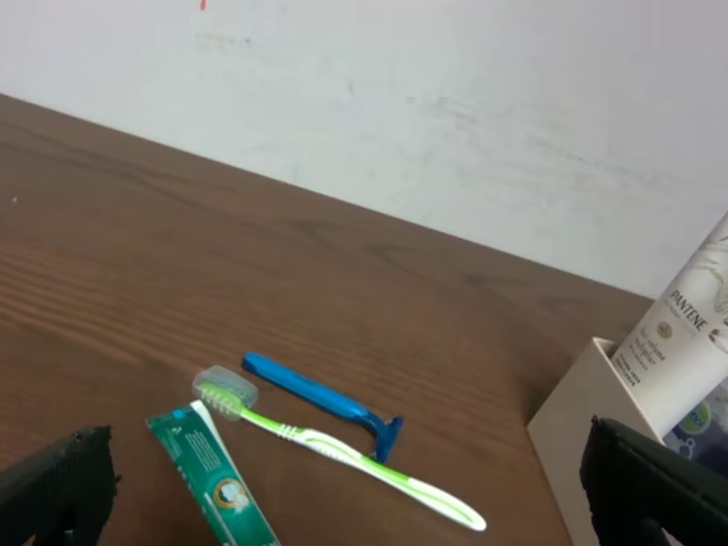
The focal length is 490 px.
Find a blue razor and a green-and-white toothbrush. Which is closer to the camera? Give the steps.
Blue razor: pixel (263, 366), depth: about 32.9 cm
Green-and-white toothbrush: pixel (216, 395), depth: about 29.6 cm
Depths: 29.6 < 32.9
Closer: green-and-white toothbrush
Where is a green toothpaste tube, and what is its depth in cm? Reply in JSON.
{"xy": [185, 431], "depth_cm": 27.0}
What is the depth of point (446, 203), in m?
0.611
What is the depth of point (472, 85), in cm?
53.8
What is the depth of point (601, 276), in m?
0.645
